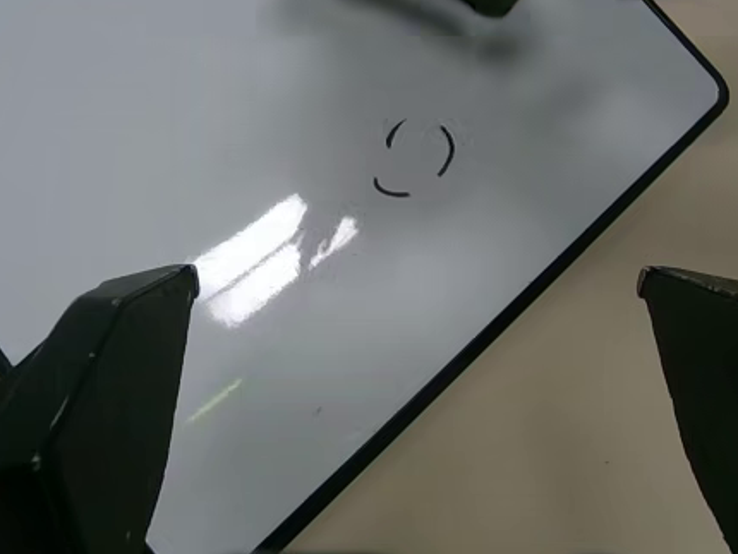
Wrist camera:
What's the spatial distance between the drawings at pixel <452, 148> and the spot at <337, 313>?
A) 7 centimetres B) 3 centimetres C) 1 centimetre D) 2 centimetres
A

camera to the drawings at pixel <452, 148> distance pls
A) 5 centimetres B) 23 centimetres C) 11 centimetres
B

Measure the straight-line distance from the spot at <409, 52> to the spot at <280, 7>.
A) 3 centimetres B) 7 centimetres C) 5 centimetres D) 2 centimetres
C

For this photo, is the spot at <409, 52> or the spot at <337, 313> closer to the camera?
A) the spot at <337, 313> B) the spot at <409, 52>
A

Work out how far the spot at <718, 448> is from the camera's viewpoint.
A) 9 centimetres B) 13 centimetres C) 4 centimetres D) 6 centimetres
A

Range to the spot at <280, 7>?
A) 78 centimetres B) 22 centimetres C) 42 centimetres D) 146 centimetres
B

